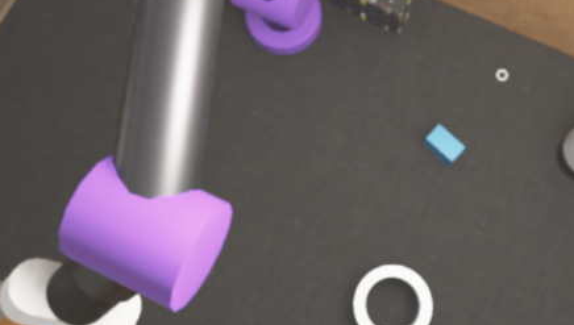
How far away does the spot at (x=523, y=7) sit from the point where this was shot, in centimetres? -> 140.9 cm
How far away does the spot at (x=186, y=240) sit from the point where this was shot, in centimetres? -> 49.4 cm
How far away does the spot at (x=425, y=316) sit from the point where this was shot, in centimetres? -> 91.0 cm
